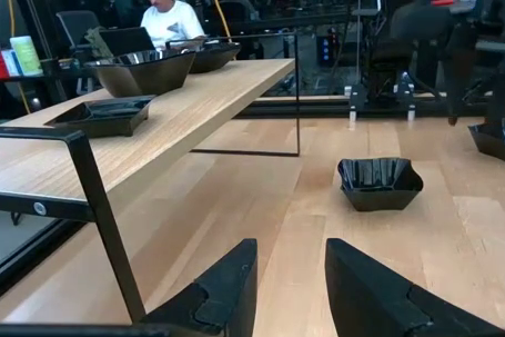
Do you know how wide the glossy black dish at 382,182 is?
8.7 cm
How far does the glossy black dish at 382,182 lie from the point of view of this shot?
41.6 cm
